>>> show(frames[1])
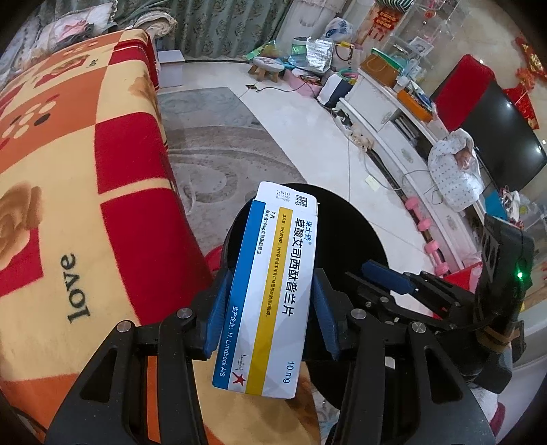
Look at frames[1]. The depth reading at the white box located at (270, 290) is 103 millimeters.
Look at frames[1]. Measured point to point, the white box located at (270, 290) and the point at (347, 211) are 195 millimeters apart.
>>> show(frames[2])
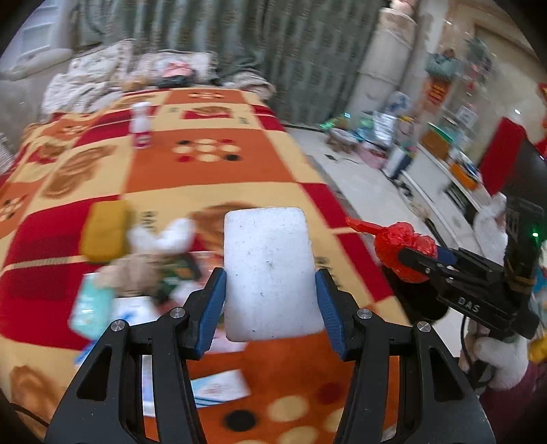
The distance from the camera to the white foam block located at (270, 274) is 118 millimeters.
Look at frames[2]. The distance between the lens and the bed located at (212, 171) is 385 millimeters.
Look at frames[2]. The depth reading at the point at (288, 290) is 114 millimeters.
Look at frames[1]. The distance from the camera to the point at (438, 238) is 1062 millimeters.
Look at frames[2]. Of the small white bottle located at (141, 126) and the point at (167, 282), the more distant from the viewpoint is the small white bottle located at (141, 126).
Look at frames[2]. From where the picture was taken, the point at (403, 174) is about 1582 millimeters away.
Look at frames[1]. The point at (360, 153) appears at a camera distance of 1302 millimeters.
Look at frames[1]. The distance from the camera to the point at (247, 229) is 116 millimeters.
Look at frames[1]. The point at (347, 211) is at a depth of 263 millimeters.
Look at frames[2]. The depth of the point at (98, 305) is 148 millimeters.
